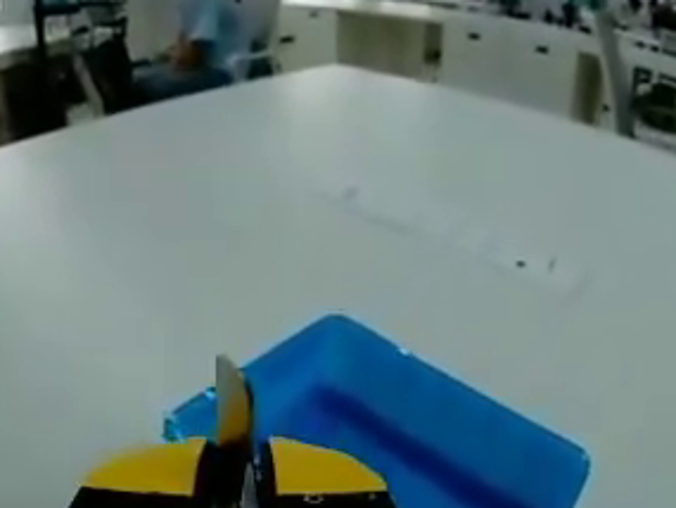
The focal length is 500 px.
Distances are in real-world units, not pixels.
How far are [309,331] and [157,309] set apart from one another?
0.142 metres

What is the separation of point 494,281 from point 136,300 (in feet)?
0.964

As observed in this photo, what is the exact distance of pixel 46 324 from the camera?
0.323 m

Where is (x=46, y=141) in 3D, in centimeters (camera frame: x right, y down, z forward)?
(-43.2, -16.3, 64.2)

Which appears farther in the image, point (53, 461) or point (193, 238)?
point (193, 238)

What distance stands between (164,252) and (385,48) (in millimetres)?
3342

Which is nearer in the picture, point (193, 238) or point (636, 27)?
point (193, 238)

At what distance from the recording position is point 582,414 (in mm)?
293

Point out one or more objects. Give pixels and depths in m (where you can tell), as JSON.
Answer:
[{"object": "tweezers", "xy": [226, 409]}, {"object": "container", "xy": [439, 456], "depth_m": 0.257}]

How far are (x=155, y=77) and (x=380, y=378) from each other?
225.0 cm

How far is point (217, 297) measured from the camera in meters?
0.374

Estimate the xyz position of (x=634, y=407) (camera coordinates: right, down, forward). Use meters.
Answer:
(0.211, 0.110, 0.295)

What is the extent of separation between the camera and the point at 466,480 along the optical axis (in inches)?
9.70

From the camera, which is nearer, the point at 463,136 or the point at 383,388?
the point at 383,388

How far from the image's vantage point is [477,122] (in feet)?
2.622

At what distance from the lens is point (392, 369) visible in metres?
0.268

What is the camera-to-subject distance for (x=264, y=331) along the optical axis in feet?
1.138

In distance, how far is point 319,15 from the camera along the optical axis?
9.776ft
